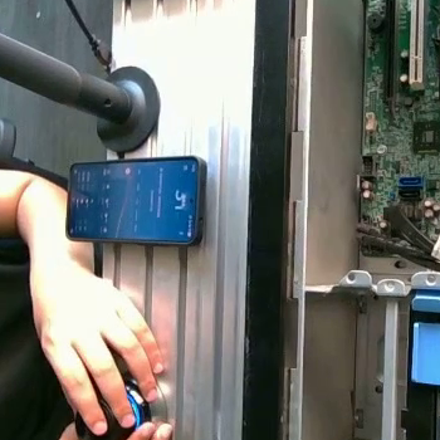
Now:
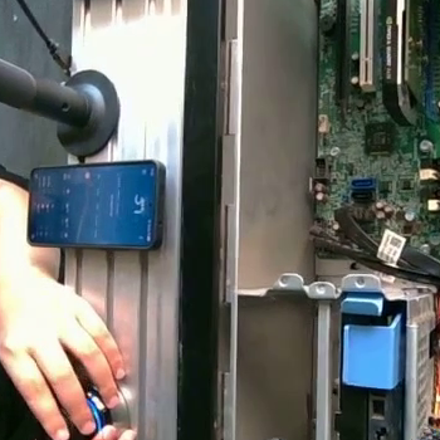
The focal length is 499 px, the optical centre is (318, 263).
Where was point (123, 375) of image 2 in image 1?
[161, 369]
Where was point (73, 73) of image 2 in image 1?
[113, 69]
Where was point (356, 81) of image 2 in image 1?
[405, 79]
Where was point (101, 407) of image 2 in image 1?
[139, 401]
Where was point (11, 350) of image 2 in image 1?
[54, 341]
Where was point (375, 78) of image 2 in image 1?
[424, 76]
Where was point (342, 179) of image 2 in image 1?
[389, 177]
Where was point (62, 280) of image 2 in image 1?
[100, 275]
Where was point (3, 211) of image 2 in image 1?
[38, 206]
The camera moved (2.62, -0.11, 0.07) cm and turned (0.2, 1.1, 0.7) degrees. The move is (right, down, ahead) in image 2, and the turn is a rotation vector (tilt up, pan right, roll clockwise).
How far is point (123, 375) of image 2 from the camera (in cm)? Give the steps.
Same point in image 1: (161, 369)
Lens distortion: small
Corrected for the turn = (161, 369) rotated by (-0.2, -1.1, -0.7) degrees = (152, 373)
Parallax in x = 152 − 123 = 29 px
Pixels from centre = 152 − 318 = -166 px
Depth = (focal length × move right − pixels from centre × move ahead) ÷ parallax = (499 × 2.62 − (-166) × 0.07) ÷ 29 = (1307.38 − (-11.62)) ÷ 29 = 1319 ÷ 29 = 45.5 cm
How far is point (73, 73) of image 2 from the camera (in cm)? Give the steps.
Same point in image 1: (113, 69)
Lens distortion: small
Corrected for the turn = (113, 69) rotated by (-0.2, -1.1, -0.7) degrees = (100, 72)
Parallax in x = 100 − 73 = 27 px
Pixels from centre = 100 − 318 = -218 px
Depth = (focal length × move right − pixels from centre × move ahead) ÷ parallax = (499 × 2.62 − (-218) × 0.07) ÷ 27 = (1307.38 − (-15.26)) ÷ 27 = 1322.64 ÷ 27 = 49.0 cm
